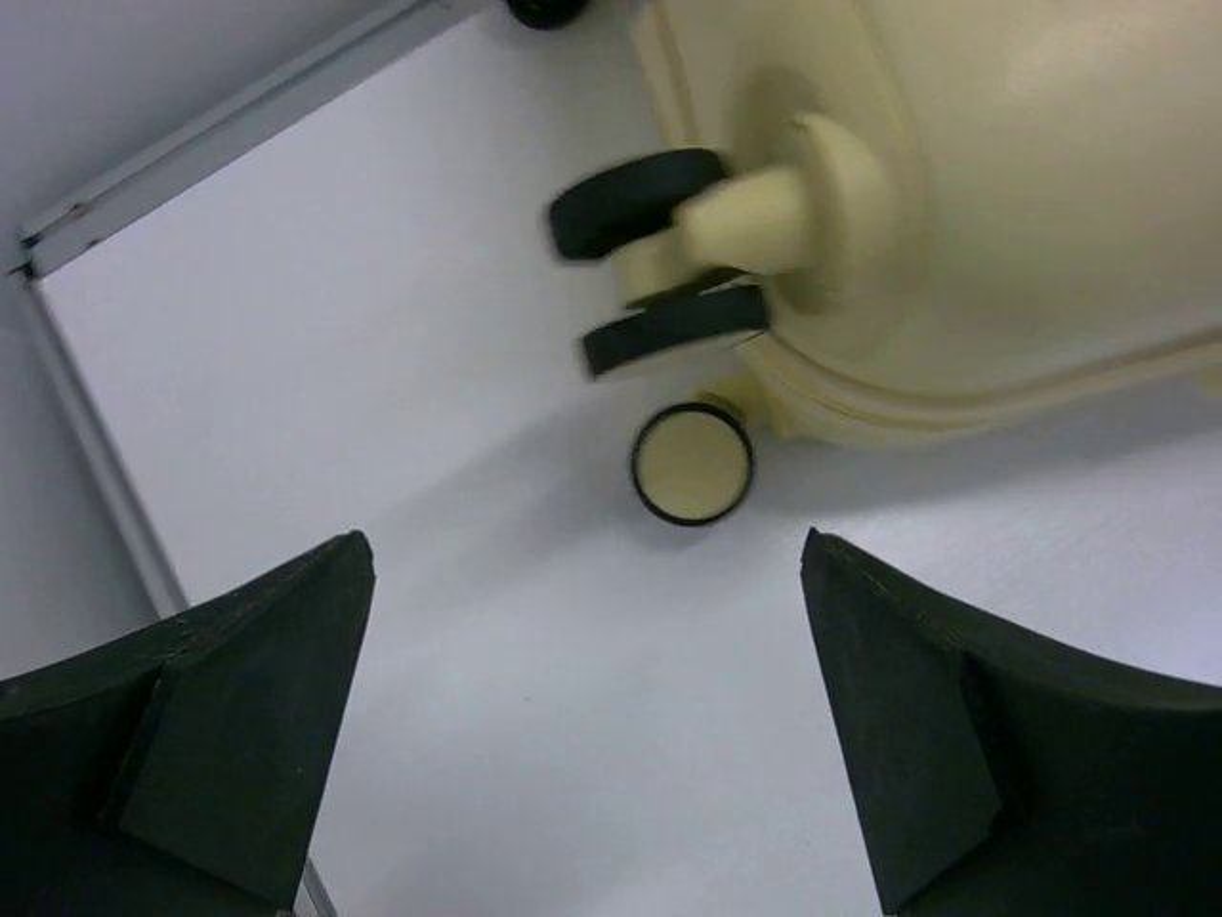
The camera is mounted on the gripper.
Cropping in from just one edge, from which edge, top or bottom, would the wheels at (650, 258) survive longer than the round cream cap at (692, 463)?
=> bottom
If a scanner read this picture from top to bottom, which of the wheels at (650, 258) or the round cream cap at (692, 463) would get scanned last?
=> the round cream cap
